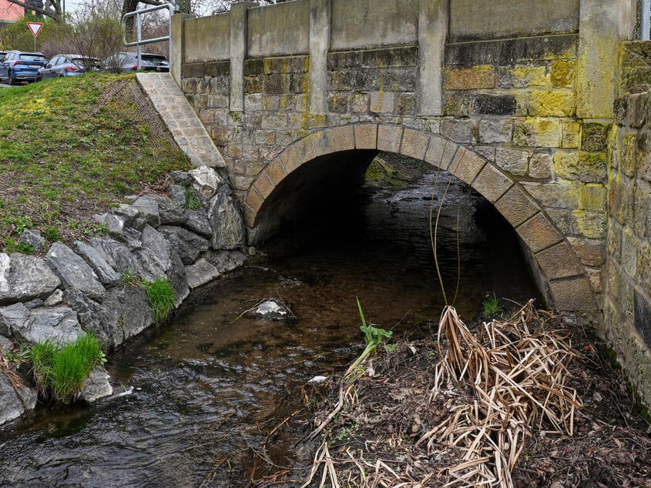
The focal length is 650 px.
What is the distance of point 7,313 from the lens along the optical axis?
18.8 ft

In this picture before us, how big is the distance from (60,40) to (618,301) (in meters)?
18.4

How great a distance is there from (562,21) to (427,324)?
11.6ft

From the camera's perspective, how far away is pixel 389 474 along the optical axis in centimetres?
415

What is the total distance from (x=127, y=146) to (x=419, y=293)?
4.87 metres

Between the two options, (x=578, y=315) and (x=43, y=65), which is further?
(x=43, y=65)

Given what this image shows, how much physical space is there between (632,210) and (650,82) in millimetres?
1490

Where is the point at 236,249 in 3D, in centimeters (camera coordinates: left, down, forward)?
(135, 9, 986)

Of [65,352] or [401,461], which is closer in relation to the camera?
[401,461]

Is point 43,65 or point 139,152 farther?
point 43,65

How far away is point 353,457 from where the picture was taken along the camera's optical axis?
4.45 meters

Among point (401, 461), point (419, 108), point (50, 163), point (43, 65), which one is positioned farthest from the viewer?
point (43, 65)

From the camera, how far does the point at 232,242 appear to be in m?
9.72

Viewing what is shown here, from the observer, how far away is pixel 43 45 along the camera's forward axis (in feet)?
77.1

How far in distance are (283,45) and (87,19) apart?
7827 mm

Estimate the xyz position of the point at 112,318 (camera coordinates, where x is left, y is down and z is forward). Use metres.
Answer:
(2.22, 0.77, 6.78)

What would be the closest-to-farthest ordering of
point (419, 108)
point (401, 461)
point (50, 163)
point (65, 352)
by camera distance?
point (401, 461), point (65, 352), point (419, 108), point (50, 163)

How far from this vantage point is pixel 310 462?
473 centimetres

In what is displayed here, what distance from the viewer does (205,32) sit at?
403 inches

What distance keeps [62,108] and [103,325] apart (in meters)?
5.26

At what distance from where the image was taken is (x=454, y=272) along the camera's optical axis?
9.79 m

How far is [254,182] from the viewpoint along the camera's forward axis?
9.64 m

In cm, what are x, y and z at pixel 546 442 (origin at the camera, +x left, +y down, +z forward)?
(-148, 133, 438)
